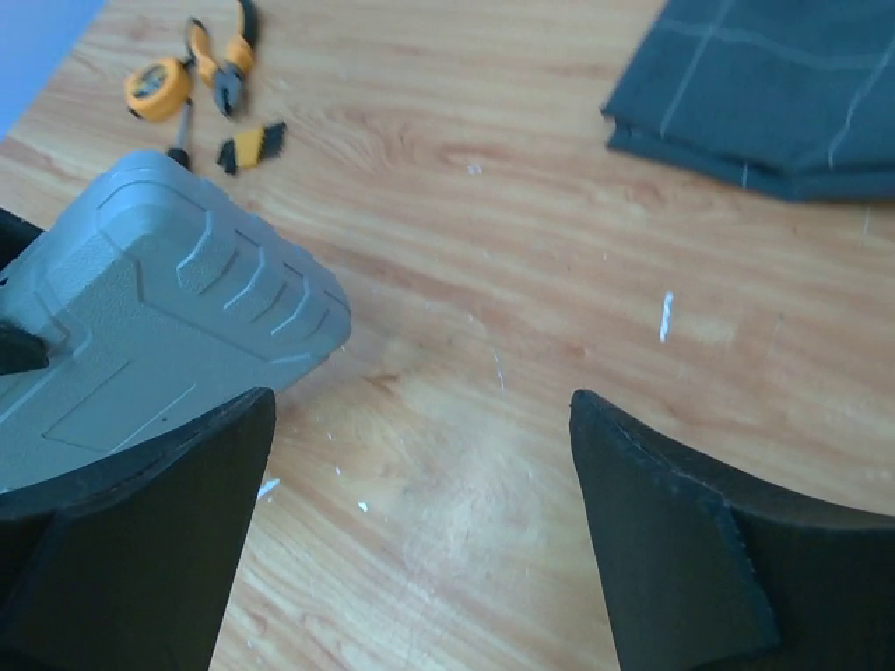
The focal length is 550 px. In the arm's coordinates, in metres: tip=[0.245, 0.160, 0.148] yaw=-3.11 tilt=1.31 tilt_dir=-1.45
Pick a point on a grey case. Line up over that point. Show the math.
Grey case: pixel (172, 304)
Where the gripper would land: (523, 481)
Gap right in the image ≈ -0.103 m
Gap up in the image ≈ 0.051 m
Image right, in the arm's axes = (cos(yaw), sin(yaw)) = (cos(-3.11), sin(-3.11)) = (-1.000, -0.032)
Image up, in the arm's axes = (-sin(yaw), cos(yaw)) = (0.032, -1.000)
Move = gap right × image right + gap up × image up = -0.103 × (-1.000, -0.032) + 0.051 × (0.032, -1.000) = (0.105, -0.048) m
New position = tip + move = (0.245, 0.160) + (0.105, -0.048) = (0.350, 0.112) m
Distance to move = √(0.105² + (-0.048)²) = 0.115 m
Already lined up (within 0.02 m)? 0.115 ≥ 0.02, so no
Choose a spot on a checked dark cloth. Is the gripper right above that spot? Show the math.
Checked dark cloth: pixel (765, 97)
Where the gripper would land: (523, 481)
Gap right in the image ≈ 0.144 m
Gap up in the image ≈ 0.181 m
Image right, in the arm's axes = (cos(yaw), sin(yaw)) = (cos(-3.11), sin(-3.11)) = (-1.000, -0.032)
Image up, in the arm's axes = (-sin(yaw), cos(yaw)) = (0.032, -1.000)
Move = gap right × image right + gap up × image up = 0.144 × (-1.000, -0.032) + 0.181 × (0.032, -1.000) = (-0.138, -0.186) m
New position = tip + move = (0.245, 0.160) + (-0.138, -0.186) = (0.107, -0.026) m
Distance to move = √((-0.138)² + (-0.186)²) = 0.232 m
Lined up (within 0.02 m)? 0.232 ≥ 0.02, so no
